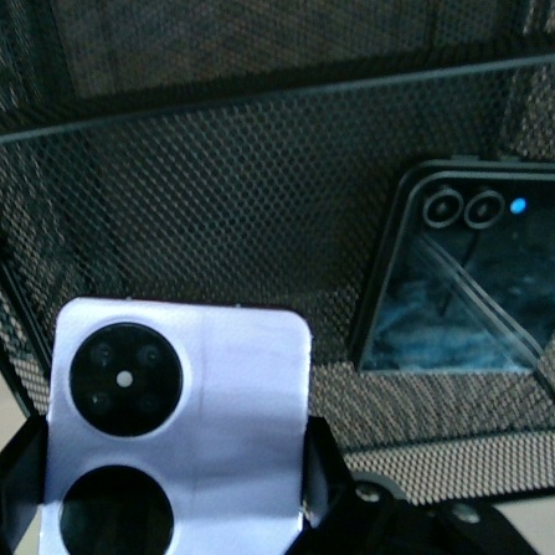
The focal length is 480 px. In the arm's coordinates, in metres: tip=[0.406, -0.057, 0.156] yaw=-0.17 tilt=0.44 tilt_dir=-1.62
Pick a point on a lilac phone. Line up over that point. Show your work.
Lilac phone: at (185, 388)
Going straight down, the gripper lands at: (177, 220)
Offset right in the picture ≈ 0.002 m
Offset up in the picture ≈ 0.030 m (as if seen from straight overhead; perspective puts the point's pixel below the landing spot)
Picture right, in the arm's axes = (cos(yaw), sin(yaw)) = (cos(-0.17), sin(-0.17)) = (0.986, -0.169)
Picture up, in the arm's axes = (-sin(yaw), cos(yaw)) = (0.169, 0.986)
Move = offset right × picture right + offset up × picture up = 0.002 × (0.986, -0.169) + 0.030 × (0.169, 0.986) = (0.007, 0.029) m
Target = tip + move = (0.406, -0.057) + (0.007, 0.029) = (0.413, -0.028) m
Distance to move = √(0.007² + 0.029²) = 0.030 m
Already lined up (within 0.02 m)? 0.030 ≥ 0.02, so no
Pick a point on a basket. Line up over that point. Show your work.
Basket: at (185, 195)
Going straight down, the gripper lands at: (177, 220)
Offset right in the picture ≈ 0.005 m
Offset up in the picture ≈ 0.017 m
Picture right, in the arm's axes = (cos(yaw), sin(yaw)) = (cos(-0.17), sin(-0.17)) = (0.986, -0.169)
Picture up, in the arm's axes = (-sin(yaw), cos(yaw)) = (0.169, 0.986)
Move = offset right × picture right + offset up × picture up = 0.005 × (0.986, -0.169) + 0.017 × (0.169, 0.986) = (0.008, 0.016) m
Target = tip + move = (0.406, -0.057) + (0.008, 0.016) = (0.414, -0.041) m
Distance to move = √(0.008² + 0.016²) = 0.018 m
Already lined up (within 0.02 m)? 0.018 < 0.02, so yes
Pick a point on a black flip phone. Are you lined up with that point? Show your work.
Black flip phone: at (477, 282)
Going straight down, the gripper lands at: (177, 220)
Offset right in the picture ≈ 0.110 m
Offset up in the picture ≈ 0.037 m (as if seen from straight overhead; perspective puts the point's pixel below the landing spot)
Picture right, in the arm's axes = (cos(yaw), sin(yaw)) = (cos(-0.17), sin(-0.17)) = (0.986, -0.169)
Picture up, in the arm's axes = (-sin(yaw), cos(yaw)) = (0.169, 0.986)
Move = offset right × picture right + offset up × picture up = 0.110 × (0.986, -0.169) + 0.037 × (0.169, 0.986) = (0.115, 0.018) m
Target = tip + move = (0.406, -0.057) + (0.115, 0.018) = (0.521, -0.039) m
Distance to move = √(0.115² + 0.018²) = 0.116 m
Lined up (within 0.02 m)? 0.116 ≥ 0.02, so no
